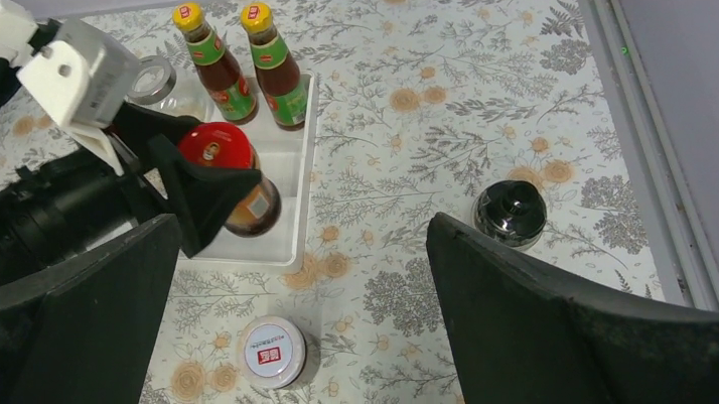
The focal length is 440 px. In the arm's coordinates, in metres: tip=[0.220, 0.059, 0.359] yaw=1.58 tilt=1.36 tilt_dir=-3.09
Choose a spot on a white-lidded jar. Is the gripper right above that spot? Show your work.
White-lidded jar: at (271, 353)
Spot straight below the gripper: (371, 337)
Error right in the image ≈ -0.083 m
Error up in the image ≈ -0.021 m
Image right, in the arm's axes = (cos(yaw), sin(yaw)) = (cos(1.58), sin(1.58)) = (-0.009, 1.000)
Image up, in the arm's axes = (-sin(yaw), cos(yaw)) = (-1.000, -0.009)
Move = error right × image right + error up × image up = -0.083 × (-0.009, 1.000) + (-0.021) × (-1.000, -0.009) = (0.022, -0.083) m
Target = tip + move = (0.220, 0.059) + (0.022, -0.083) = (0.242, -0.024) m
Distance to move = √(0.022² + (-0.083)²) = 0.086 m
Lined up (within 0.02 m)? 0.086 ≥ 0.02, so no
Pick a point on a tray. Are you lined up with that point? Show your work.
Tray: at (271, 252)
Spot straight below the gripper: (371, 337)
Error right in the image ≈ -0.113 m
Error up in the image ≈ 0.098 m
Image right, in the arm's axes = (cos(yaw), sin(yaw)) = (cos(1.58), sin(1.58)) = (-0.009, 1.000)
Image up, in the arm's axes = (-sin(yaw), cos(yaw)) = (-1.000, -0.009)
Move = error right × image right + error up × image up = -0.113 × (-0.009, 1.000) + 0.098 × (-1.000, -0.009) = (-0.097, -0.114) m
Target = tip + move = (0.220, 0.059) + (-0.097, -0.114) = (0.123, -0.055) m
Distance to move = √((-0.097)² + (-0.114)²) = 0.150 m
Lined up (within 0.02 m)? 0.150 ≥ 0.02, so no
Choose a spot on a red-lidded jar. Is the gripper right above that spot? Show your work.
Red-lidded jar: at (214, 146)
Spot straight below the gripper: (371, 337)
Error right in the image ≈ -0.101 m
Error up in the image ≈ 0.123 m
Image right, in the arm's axes = (cos(yaw), sin(yaw)) = (cos(1.58), sin(1.58)) = (-0.009, 1.000)
Image up, in the arm's axes = (-sin(yaw), cos(yaw)) = (-1.000, -0.009)
Move = error right × image right + error up × image up = -0.101 × (-0.009, 1.000) + 0.123 × (-1.000, -0.009) = (-0.122, -0.102) m
Target = tip + move = (0.220, 0.059) + (-0.122, -0.102) = (0.098, -0.043) m
Distance to move = √((-0.122)² + (-0.102)²) = 0.159 m
Lined up (within 0.02 m)? 0.159 ≥ 0.02, so no
